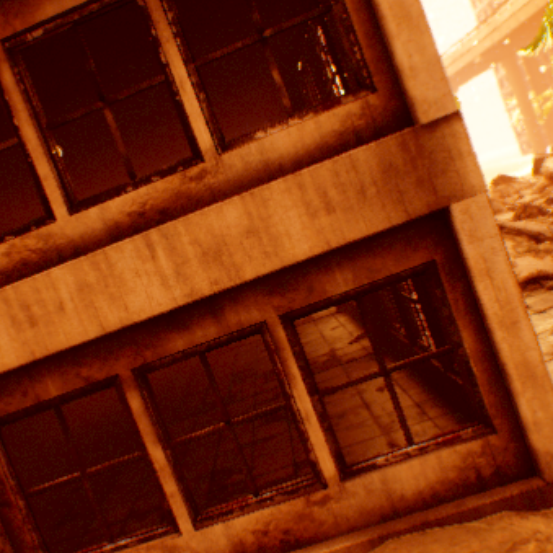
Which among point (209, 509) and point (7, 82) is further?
point (209, 509)

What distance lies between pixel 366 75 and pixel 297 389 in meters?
2.67

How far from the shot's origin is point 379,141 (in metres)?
4.27

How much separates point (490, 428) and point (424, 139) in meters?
2.49

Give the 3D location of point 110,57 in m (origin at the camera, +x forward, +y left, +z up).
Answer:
(6.88, 2.26, 2.94)

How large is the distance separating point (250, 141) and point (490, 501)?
3.60 m

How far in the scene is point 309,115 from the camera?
14.5ft

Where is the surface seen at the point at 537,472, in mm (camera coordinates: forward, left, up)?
(4583, -2137, -1632)

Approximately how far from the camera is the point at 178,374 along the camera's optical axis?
45.5ft

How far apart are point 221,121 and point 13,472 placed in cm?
998

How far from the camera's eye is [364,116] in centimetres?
438

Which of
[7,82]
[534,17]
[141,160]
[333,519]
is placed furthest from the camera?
[534,17]

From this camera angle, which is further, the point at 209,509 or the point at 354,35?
the point at 209,509

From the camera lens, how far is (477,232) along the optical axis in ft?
14.3

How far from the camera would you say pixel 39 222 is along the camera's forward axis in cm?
439

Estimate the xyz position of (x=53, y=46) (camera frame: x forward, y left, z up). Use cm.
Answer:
(595, 265, 271)

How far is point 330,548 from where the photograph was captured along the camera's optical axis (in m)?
4.51

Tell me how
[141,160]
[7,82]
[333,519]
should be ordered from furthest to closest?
[141,160]
[333,519]
[7,82]

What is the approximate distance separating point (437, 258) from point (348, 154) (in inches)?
45.0

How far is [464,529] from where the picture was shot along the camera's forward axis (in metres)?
4.06

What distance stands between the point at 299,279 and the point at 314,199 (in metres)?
0.68

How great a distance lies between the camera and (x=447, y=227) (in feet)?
14.7

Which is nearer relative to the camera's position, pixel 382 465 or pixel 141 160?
pixel 382 465
